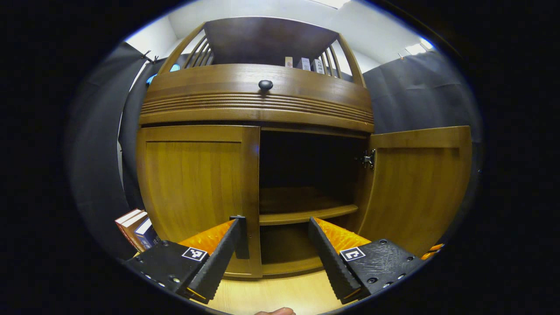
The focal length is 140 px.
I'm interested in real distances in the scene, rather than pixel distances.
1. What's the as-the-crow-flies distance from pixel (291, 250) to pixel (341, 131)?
about 20.4 inches
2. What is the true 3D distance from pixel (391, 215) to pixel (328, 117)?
about 10.9 inches
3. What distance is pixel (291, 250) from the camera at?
about 17.5 inches
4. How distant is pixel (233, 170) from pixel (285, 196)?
about 9.0 inches
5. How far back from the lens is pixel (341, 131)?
about 10.6 inches
